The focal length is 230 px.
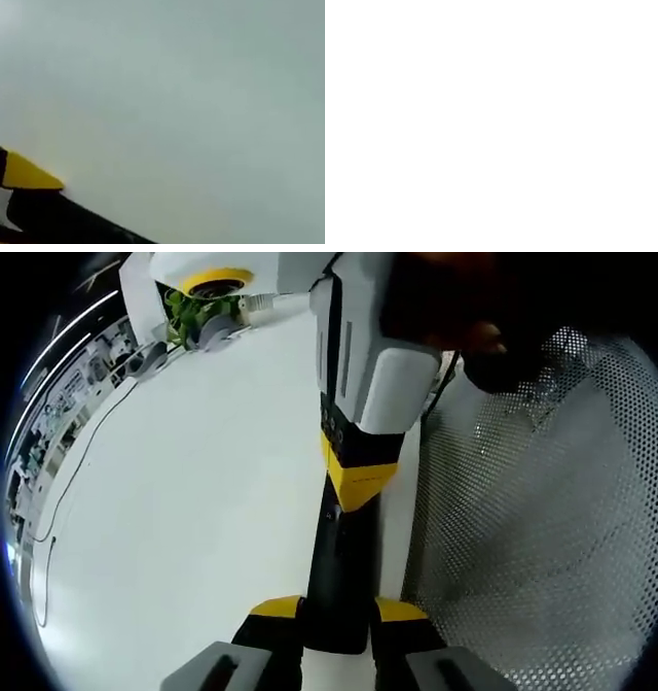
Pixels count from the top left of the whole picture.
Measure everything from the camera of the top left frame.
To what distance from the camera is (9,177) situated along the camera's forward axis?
0.310ft

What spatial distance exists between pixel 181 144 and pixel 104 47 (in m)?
0.098

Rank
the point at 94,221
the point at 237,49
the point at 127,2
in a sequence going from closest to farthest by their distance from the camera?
the point at 94,221, the point at 237,49, the point at 127,2

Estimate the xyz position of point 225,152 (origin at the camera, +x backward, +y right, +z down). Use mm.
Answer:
(-143, 40, 18)

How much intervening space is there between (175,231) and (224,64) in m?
0.117

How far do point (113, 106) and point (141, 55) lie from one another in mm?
45

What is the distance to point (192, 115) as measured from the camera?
15.2 cm

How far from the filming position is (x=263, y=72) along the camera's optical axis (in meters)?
0.156

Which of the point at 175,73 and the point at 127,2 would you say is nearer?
the point at 175,73

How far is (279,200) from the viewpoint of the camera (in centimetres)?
13.0

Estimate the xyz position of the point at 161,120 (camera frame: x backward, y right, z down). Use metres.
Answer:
(-0.154, 0.000, -0.001)

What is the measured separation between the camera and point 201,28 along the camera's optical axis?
17.2cm

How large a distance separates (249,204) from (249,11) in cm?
15.0

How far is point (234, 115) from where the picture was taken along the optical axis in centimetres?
14.9

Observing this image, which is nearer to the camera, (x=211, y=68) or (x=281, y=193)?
(x=281, y=193)

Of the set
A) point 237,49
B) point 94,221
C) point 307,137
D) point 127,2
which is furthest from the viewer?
point 127,2

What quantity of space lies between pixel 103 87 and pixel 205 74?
0.074 m

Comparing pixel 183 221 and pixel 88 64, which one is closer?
pixel 183 221

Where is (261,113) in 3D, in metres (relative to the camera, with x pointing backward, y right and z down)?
(-0.147, 0.068, -0.007)

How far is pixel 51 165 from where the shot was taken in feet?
0.502

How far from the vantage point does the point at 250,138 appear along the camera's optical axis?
0.144 metres

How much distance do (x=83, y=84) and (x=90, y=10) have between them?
82 millimetres

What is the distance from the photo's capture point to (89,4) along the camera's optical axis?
197 mm
